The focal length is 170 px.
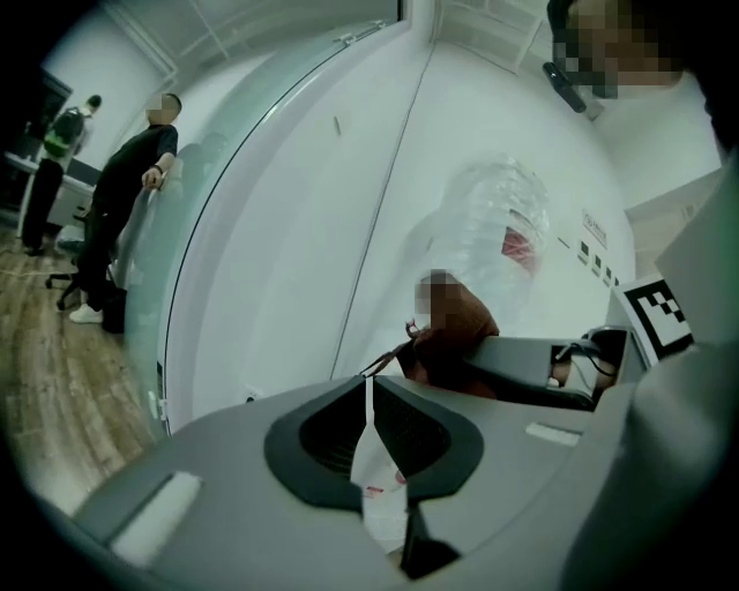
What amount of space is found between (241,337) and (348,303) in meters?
0.396

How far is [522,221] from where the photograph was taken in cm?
24.4

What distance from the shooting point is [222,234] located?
12.22 inches

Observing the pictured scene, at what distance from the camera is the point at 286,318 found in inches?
20.49

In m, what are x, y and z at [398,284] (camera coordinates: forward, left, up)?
(0.494, -0.087, 0.025)

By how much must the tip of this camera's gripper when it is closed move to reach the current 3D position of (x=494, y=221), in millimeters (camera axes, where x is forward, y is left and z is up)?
(145, -214, 180)

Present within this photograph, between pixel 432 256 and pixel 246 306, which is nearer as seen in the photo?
pixel 432 256

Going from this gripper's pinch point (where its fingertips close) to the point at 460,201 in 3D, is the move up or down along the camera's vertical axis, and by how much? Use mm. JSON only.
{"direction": "up", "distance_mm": 237}

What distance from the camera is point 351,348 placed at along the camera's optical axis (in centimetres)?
49.7

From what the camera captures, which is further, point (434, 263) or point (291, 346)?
point (291, 346)

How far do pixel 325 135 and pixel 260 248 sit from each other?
422 mm

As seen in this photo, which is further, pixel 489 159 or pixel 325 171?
pixel 325 171

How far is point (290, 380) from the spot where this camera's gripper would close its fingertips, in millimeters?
540

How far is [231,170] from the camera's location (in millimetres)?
262

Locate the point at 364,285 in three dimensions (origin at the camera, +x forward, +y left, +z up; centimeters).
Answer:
(50.2, 1.2, 2.2)

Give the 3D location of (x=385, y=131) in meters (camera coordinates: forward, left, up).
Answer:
(0.519, -0.063, 0.616)

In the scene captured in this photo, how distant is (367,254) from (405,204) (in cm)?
20.1

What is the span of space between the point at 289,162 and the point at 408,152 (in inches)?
15.80

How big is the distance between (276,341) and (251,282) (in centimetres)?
20.5

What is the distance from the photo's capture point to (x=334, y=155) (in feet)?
1.720

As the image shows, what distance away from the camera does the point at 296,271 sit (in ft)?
1.710

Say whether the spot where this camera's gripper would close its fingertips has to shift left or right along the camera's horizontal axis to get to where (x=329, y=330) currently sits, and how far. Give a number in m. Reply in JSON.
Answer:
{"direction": "left", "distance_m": 0.123}

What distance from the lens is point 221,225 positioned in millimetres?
299

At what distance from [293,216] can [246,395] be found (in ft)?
2.233

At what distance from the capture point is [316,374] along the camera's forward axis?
0.506 m
